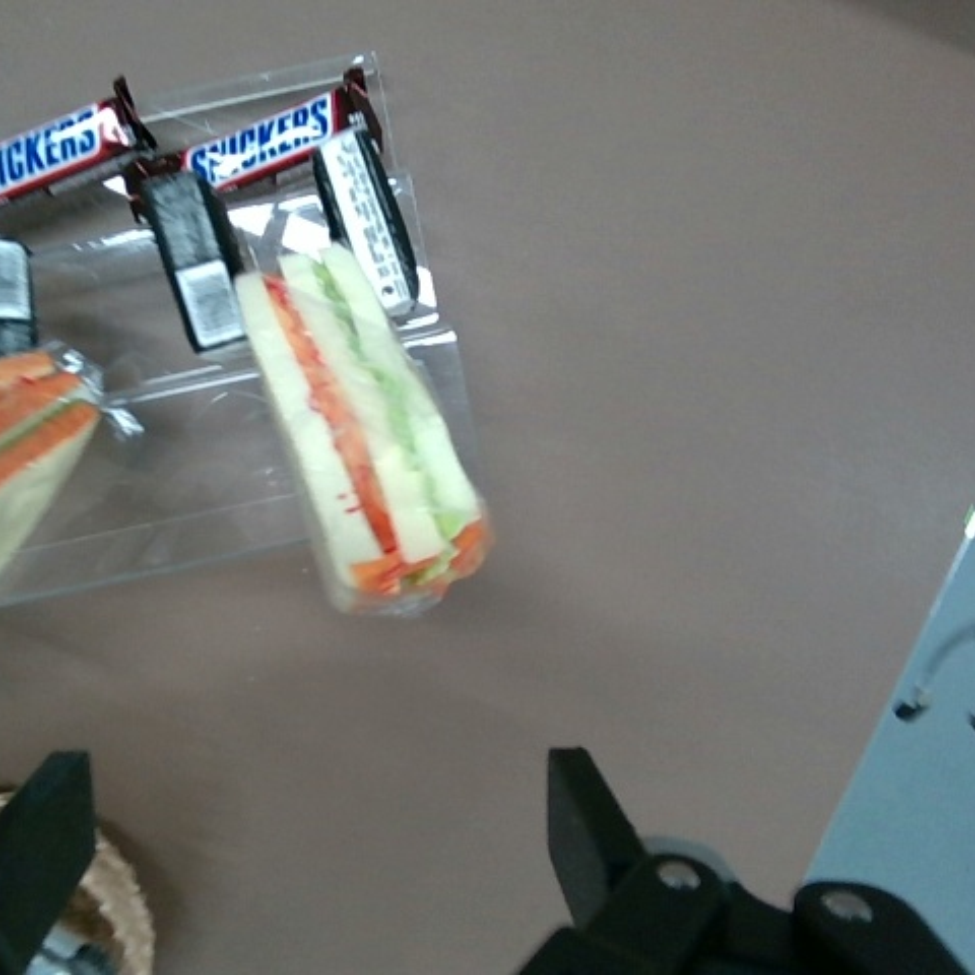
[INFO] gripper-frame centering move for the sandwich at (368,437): 0.7 centimetres right and 5.7 centimetres up.
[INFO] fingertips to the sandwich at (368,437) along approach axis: 10.4 centimetres.
